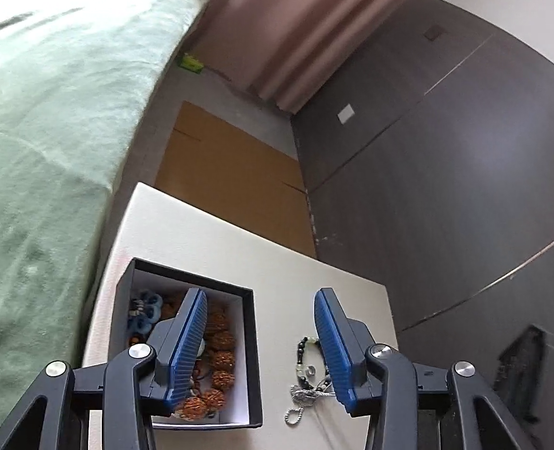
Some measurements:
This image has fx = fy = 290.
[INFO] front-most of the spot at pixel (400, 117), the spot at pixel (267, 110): The spot at pixel (400, 117).
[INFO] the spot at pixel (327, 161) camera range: 129.9 centimetres.
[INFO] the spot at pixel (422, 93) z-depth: 94.7 centimetres.
